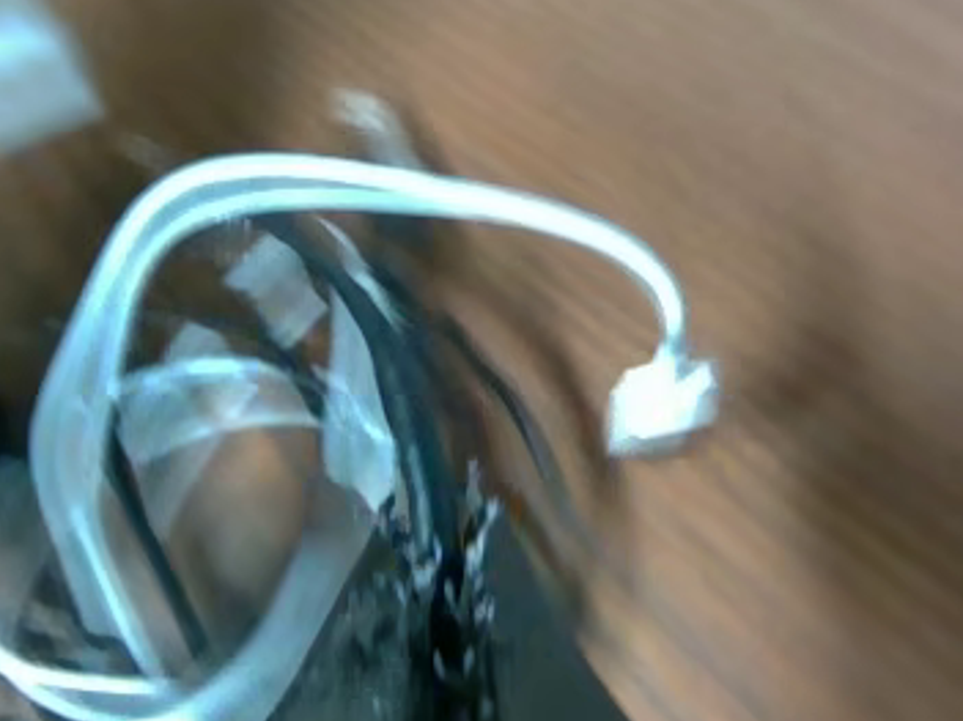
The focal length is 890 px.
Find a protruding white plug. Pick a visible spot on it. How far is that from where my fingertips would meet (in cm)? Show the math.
Where the fingertips would meet: at (423, 597), depth ≈ 9.5 cm
Protruding white plug: at (668, 387), depth ≈ 21.3 cm
Forward = object depth - fingertip depth = 21.3 - 9.5 = 11.8 cm
Right of the fingertips ≈ 5.8 cm
Down from the fingertips ≈ -0.7 cm
Straight-line distance = √(forward² + right² + down²) = √(11.8² + 5.8² + (-0.7)²) = 13.2 cm
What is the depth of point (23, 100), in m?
0.214
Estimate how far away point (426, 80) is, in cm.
27.3
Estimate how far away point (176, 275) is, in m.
0.265
